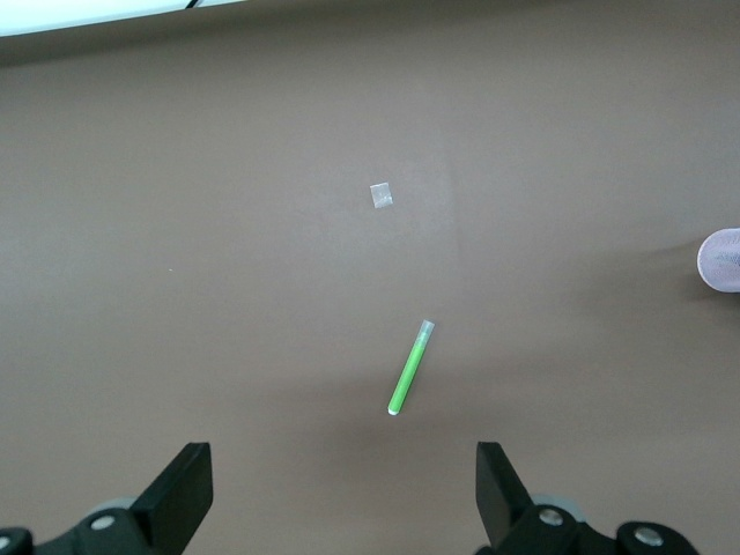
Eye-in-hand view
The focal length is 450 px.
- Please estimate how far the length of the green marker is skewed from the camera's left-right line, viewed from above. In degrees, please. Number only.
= 68
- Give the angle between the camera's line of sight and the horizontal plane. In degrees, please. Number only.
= 86
